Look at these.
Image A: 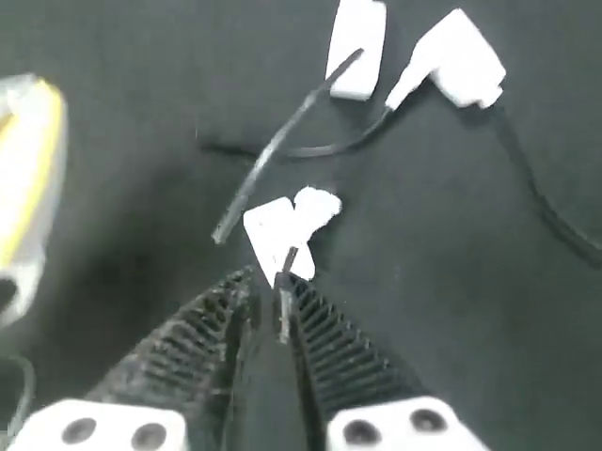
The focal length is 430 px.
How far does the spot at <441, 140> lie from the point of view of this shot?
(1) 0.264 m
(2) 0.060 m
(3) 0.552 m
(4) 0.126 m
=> (1)
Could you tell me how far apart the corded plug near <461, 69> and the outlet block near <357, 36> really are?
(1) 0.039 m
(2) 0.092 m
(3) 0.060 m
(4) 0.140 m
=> (3)
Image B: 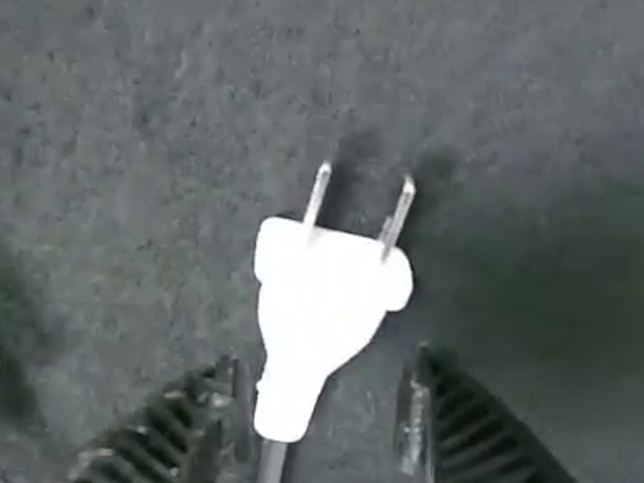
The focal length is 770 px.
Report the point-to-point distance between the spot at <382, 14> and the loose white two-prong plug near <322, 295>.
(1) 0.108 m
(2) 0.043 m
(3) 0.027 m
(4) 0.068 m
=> (2)
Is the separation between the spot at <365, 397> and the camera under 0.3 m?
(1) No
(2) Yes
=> (2)
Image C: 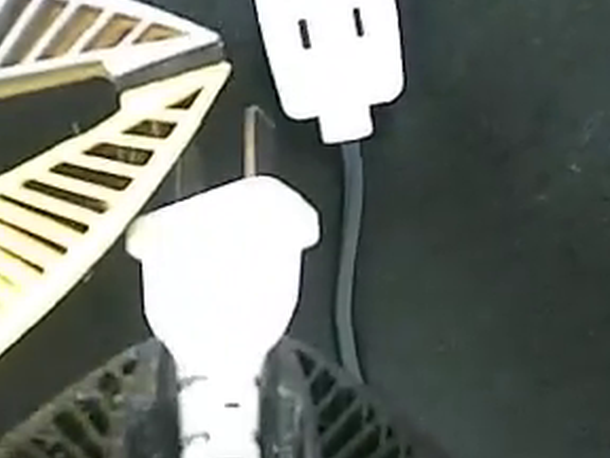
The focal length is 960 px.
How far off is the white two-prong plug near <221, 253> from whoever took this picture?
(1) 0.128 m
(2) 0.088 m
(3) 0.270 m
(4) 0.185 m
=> (1)
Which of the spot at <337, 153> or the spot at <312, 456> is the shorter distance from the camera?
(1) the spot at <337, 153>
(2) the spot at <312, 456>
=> (2)
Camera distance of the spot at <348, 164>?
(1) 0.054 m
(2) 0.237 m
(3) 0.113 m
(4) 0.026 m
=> (2)
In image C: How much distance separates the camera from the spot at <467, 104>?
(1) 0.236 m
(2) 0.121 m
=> (1)
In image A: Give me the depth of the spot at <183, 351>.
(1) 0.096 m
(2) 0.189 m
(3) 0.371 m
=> (1)
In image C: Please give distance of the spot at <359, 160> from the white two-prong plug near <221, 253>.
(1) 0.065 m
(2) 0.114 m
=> (2)
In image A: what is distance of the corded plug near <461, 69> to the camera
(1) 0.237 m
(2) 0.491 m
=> (1)
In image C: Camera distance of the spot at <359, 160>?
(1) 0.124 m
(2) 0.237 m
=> (2)
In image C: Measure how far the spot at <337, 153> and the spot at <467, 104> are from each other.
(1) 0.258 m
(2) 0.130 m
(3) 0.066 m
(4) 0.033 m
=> (4)
